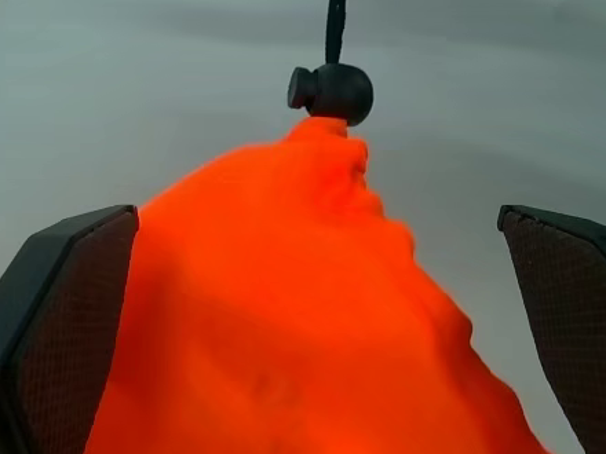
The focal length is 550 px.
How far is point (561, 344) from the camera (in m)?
0.09
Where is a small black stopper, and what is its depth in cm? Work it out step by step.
Pixel: (335, 90)
Edges: (290, 79), (373, 102)
Span in pixels = sqrt((373 - 290)**2 + (102 - 79)**2) = 86 px
Real span ~ 2.2 cm
Depth = focal length * real span / span in pixels = 550 * 2.2 / 86 = 14.1 cm
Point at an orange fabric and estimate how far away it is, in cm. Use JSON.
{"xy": [295, 372], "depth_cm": 9.5}
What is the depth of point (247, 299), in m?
0.10
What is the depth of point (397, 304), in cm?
9.4
